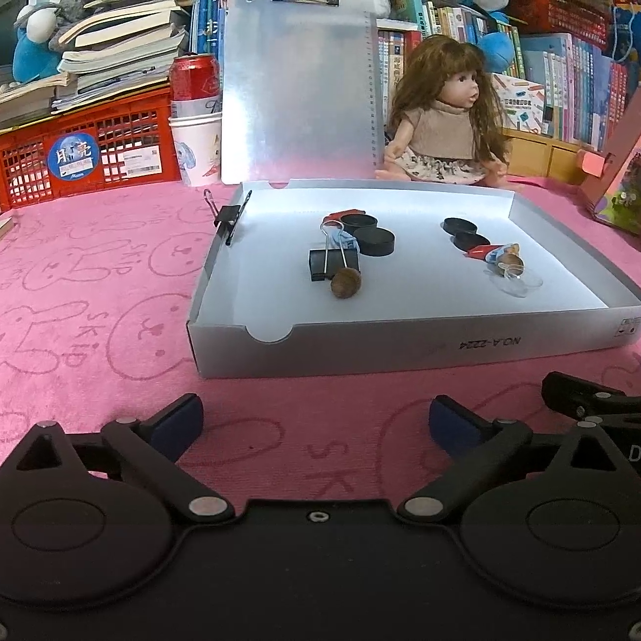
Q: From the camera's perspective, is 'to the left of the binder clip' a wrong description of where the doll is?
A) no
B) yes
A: B
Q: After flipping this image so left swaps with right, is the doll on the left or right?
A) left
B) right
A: A
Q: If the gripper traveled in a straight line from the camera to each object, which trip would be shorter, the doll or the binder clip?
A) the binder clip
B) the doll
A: A
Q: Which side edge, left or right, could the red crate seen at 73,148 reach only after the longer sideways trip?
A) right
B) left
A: A
